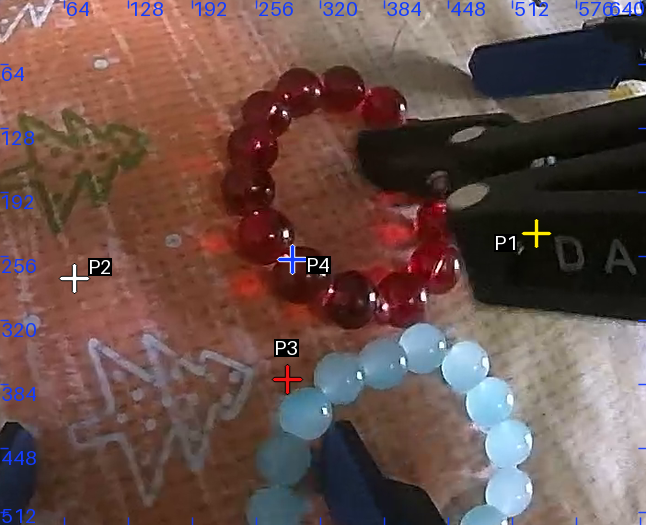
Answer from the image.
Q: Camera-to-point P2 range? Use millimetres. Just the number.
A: 120
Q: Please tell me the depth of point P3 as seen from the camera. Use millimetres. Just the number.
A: 124
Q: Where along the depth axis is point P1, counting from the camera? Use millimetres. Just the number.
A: 78
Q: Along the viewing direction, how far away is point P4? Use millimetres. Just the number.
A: 133
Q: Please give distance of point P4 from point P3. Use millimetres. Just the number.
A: 28
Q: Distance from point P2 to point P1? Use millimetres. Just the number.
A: 98
